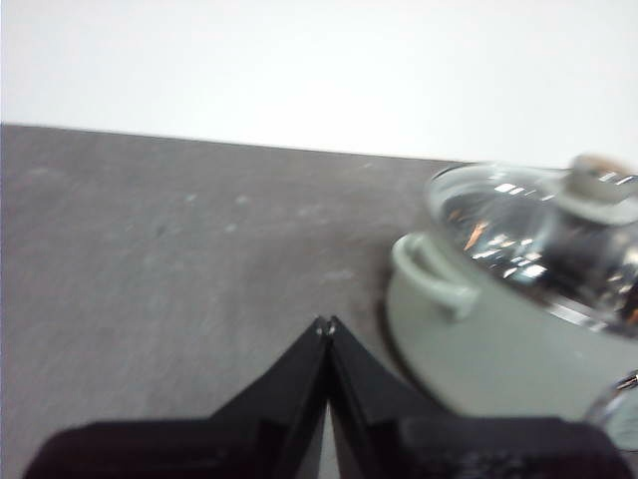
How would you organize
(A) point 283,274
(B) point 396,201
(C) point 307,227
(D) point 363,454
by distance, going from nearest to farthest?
(D) point 363,454 → (A) point 283,274 → (C) point 307,227 → (B) point 396,201

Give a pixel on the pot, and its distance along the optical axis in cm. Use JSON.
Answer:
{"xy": [497, 328], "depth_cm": 29.4}

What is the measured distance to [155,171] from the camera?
627 millimetres

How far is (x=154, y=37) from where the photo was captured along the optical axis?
64.9 centimetres

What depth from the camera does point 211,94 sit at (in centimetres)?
71.0

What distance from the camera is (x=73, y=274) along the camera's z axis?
0.425 meters

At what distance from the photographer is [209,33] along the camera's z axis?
2.169 ft

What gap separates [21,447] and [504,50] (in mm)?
836

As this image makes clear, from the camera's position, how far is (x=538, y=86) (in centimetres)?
83.5

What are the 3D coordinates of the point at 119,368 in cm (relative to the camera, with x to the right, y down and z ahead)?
(-15.8, 9.8, 34.6)

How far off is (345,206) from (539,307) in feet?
1.265

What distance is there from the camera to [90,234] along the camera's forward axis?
48.2cm

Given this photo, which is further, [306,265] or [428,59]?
[428,59]

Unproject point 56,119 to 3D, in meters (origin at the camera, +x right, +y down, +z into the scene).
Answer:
(-0.404, -0.181, 0.681)

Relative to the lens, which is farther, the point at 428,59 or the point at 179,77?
the point at 428,59

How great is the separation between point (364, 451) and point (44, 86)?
0.752m

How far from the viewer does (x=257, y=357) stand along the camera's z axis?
37.8 cm

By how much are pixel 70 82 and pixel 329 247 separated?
458 millimetres
